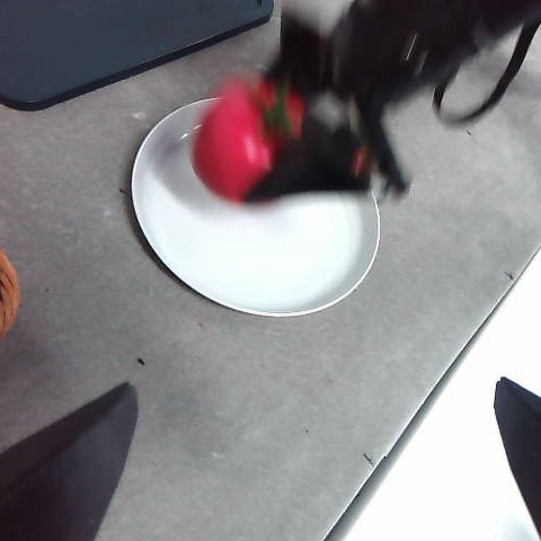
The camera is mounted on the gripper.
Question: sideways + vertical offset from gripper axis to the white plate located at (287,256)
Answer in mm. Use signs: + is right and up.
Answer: -23, -52

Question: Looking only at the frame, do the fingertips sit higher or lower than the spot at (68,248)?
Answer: lower

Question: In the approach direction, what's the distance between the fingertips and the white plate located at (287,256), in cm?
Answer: 25.5

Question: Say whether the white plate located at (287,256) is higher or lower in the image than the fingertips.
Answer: higher

